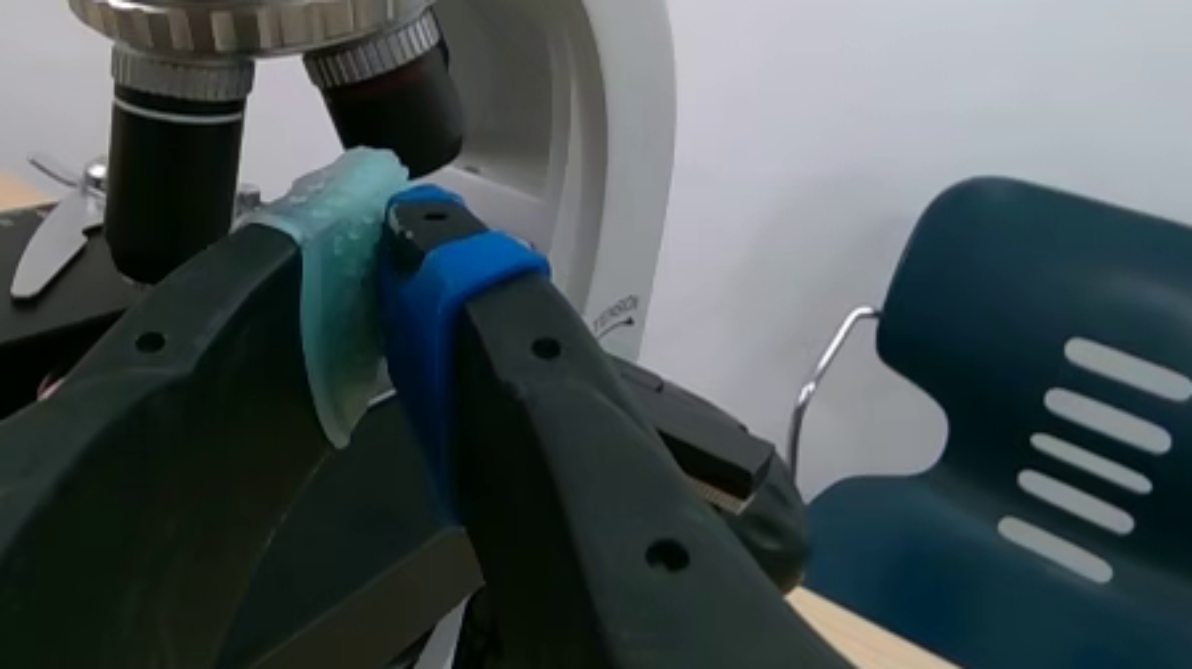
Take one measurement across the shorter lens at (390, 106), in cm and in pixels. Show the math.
Actual span ≈ 2.1 cm
Edge pixels: (337, 126), (452, 85)
Apparent span = sqrt((452 - 337)^2 + (126 - 85)^2) = 122 px
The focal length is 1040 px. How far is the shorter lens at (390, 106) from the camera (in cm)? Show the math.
Distance = focal length * actual span / apparent span = 1040 * 2.1 / 122 = 17.9 cm
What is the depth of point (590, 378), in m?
0.088
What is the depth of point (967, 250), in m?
1.015
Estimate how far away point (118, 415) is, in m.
0.080
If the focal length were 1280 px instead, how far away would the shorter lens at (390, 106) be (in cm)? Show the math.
Distance = focal length * actual span / apparent span = 1280 * 2.1 / 122 = 22.0 cm
